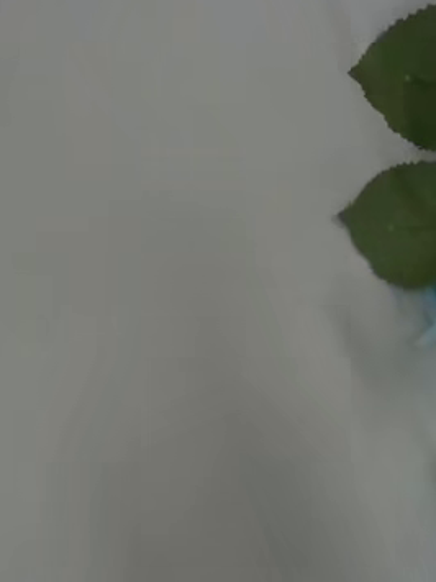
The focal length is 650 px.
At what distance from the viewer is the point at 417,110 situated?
42.3 centimetres

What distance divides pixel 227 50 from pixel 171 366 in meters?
0.183

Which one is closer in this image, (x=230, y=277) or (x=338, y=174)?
(x=230, y=277)

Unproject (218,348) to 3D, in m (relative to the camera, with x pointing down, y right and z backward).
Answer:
(0.032, 0.000, -0.353)

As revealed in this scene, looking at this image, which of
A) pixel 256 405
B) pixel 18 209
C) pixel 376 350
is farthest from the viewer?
pixel 376 350

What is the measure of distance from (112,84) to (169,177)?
0.183ft

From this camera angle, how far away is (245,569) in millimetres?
342

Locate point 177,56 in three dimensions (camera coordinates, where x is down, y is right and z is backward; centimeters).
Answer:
(-12.7, -2.2, -36.5)

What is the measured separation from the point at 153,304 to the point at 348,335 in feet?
0.410

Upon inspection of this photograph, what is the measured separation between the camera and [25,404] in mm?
306

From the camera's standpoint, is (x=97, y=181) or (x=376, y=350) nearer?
(x=97, y=181)

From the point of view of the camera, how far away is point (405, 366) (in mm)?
405

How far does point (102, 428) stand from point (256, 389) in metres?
0.090

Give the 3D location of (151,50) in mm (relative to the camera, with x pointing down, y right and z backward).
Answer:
(-129, -36, -359)

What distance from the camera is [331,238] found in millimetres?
393

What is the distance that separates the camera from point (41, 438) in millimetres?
307

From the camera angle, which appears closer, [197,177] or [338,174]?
[197,177]

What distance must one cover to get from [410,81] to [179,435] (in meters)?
0.266

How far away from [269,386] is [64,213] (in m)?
0.145

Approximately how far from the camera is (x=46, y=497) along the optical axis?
0.304 metres

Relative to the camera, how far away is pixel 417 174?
0.422m

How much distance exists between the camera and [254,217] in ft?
1.223

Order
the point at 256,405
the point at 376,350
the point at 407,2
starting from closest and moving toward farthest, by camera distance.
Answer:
the point at 256,405 → the point at 376,350 → the point at 407,2
